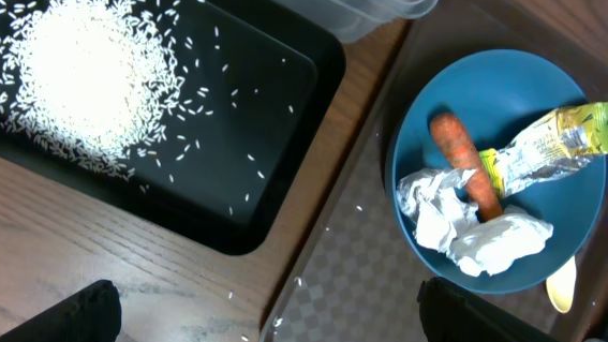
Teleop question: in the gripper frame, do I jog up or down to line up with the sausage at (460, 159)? Move down.
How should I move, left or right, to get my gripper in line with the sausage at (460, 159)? My answer: right.
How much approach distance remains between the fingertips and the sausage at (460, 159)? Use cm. 20.9 centimeters.
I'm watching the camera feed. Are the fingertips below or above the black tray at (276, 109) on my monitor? The fingertips appear below the black tray at (276, 109) in the picture.
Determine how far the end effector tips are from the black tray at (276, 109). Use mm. 226 millimeters.
